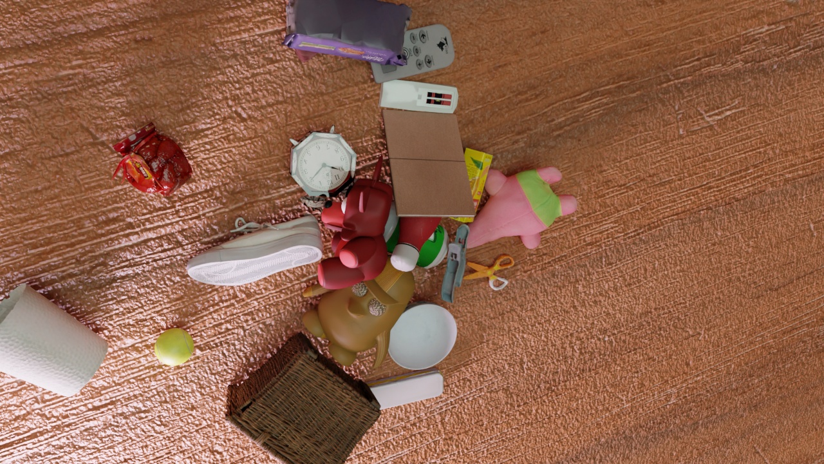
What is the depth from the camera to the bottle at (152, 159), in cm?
92.4
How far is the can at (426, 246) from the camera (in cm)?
110.3
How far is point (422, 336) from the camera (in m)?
1.149
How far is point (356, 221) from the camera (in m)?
0.915
